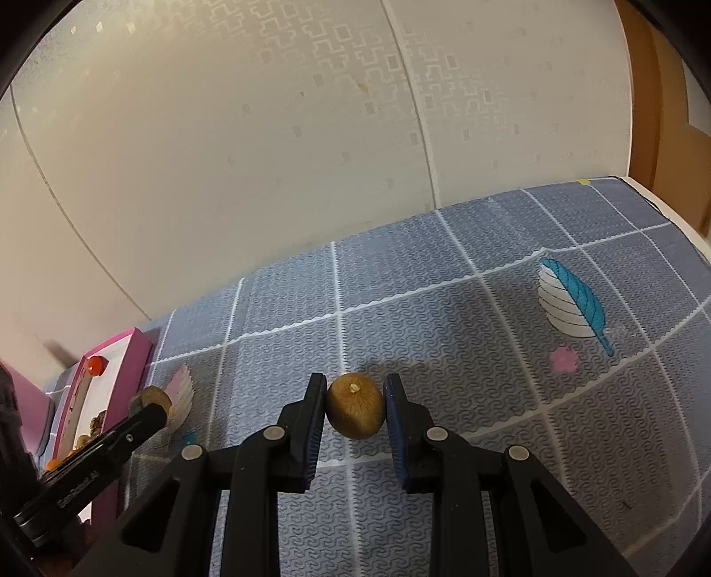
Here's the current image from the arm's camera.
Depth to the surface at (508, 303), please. 15.6 centimeters.
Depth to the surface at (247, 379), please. 18.0 centimeters.
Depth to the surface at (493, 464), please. 6.4 centimeters.
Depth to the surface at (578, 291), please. 13.4 centimeters.
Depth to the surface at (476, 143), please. 20.6 centimeters.
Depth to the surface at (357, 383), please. 10.8 centimeters.
